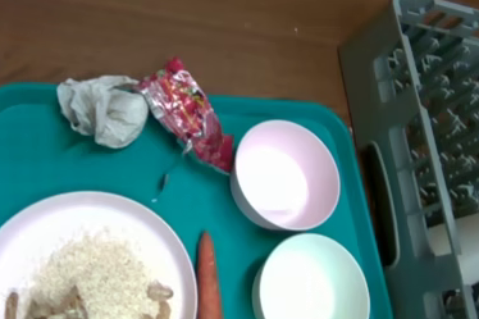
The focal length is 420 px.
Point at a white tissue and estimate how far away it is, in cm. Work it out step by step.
Pixel: (105, 110)
Edge pixels: (62, 112), (147, 112)
Size in pixels = 147 - 62 = 85 px
Actual size: about 7.9 cm
Distance from the camera = focal length * actual size / size in pixels = 420 * 7.9 / 85 = 39.0 cm
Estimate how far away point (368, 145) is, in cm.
51.8
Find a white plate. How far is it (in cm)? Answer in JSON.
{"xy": [72, 214], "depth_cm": 37.2}
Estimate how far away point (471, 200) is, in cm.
54.1
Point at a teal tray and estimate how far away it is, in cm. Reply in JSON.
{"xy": [35, 162], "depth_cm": 38.7}
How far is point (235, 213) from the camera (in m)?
0.444
